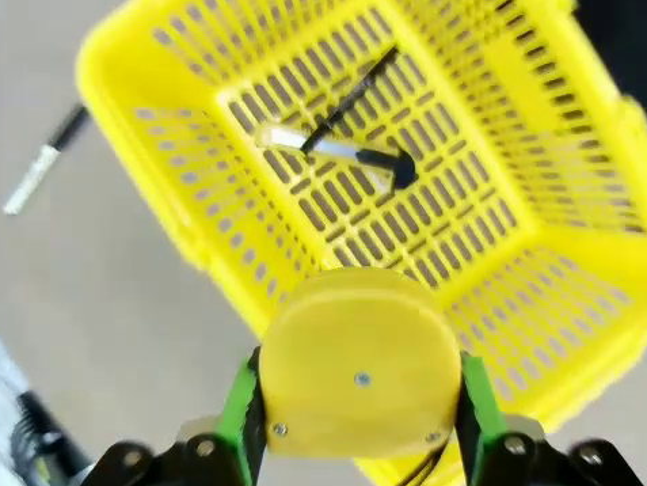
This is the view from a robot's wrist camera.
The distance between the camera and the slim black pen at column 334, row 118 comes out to four hundred twelve millimetres.
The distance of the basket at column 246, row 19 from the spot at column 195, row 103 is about ninety-one millimetres.
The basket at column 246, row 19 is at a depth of three hundred twenty-three millimetres.
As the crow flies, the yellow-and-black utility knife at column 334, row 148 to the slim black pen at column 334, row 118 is twenty-six millimetres.
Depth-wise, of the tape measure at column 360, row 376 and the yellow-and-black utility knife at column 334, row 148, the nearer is the tape measure.
